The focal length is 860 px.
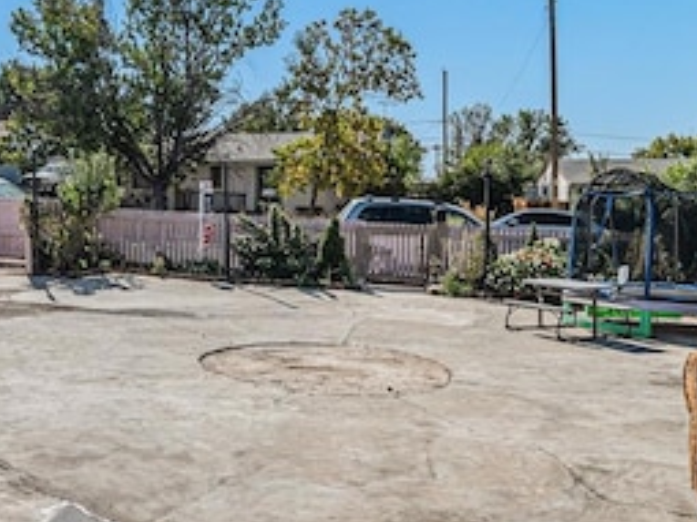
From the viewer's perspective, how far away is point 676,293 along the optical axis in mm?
10330

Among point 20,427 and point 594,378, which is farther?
point 594,378

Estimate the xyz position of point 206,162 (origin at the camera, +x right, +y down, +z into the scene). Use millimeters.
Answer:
(-3630, -2499, 21391)

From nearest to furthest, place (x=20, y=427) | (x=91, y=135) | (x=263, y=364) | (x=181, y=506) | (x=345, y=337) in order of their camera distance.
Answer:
(x=181, y=506)
(x=20, y=427)
(x=263, y=364)
(x=345, y=337)
(x=91, y=135)

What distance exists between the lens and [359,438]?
18.0 feet

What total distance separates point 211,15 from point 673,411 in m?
15.3

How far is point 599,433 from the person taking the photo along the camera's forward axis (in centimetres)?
605

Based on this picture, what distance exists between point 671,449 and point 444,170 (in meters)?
30.5

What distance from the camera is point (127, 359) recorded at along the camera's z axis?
7364 mm

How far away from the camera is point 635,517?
453cm

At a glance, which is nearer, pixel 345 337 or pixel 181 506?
pixel 181 506

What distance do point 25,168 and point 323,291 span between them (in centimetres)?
1133

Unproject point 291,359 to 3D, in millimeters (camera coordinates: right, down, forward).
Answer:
(-562, 869, 7939)

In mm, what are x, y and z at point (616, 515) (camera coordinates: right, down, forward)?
(1193, 1165, 4546)

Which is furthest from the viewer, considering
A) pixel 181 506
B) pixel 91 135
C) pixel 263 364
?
pixel 91 135

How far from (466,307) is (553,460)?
670cm

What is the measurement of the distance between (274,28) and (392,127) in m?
7.82

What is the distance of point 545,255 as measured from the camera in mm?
13146

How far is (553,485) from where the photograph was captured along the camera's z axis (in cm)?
493

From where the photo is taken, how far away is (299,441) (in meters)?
5.35

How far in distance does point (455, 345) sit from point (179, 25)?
1300 centimetres

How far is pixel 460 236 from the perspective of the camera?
45.7 feet

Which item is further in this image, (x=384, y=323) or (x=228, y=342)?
(x=384, y=323)
